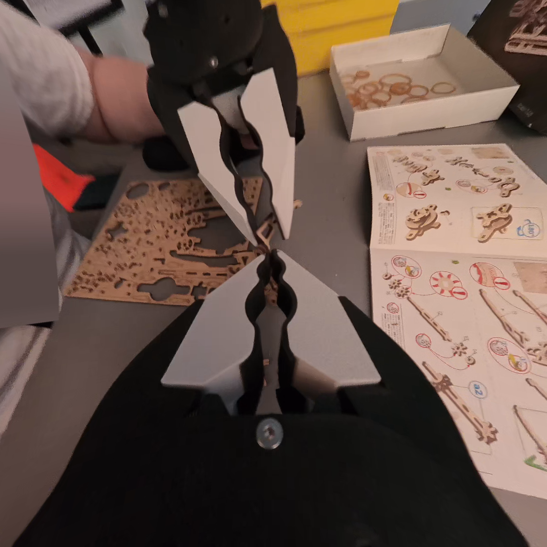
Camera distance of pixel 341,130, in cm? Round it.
roughly 30 centimetres
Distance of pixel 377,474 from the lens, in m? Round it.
roughly 0.04 metres
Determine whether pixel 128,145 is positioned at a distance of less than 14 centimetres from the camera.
no
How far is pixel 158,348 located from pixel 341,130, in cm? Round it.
roughly 33 centimetres
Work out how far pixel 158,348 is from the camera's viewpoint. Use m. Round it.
roughly 0.07 metres
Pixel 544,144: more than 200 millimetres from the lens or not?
yes
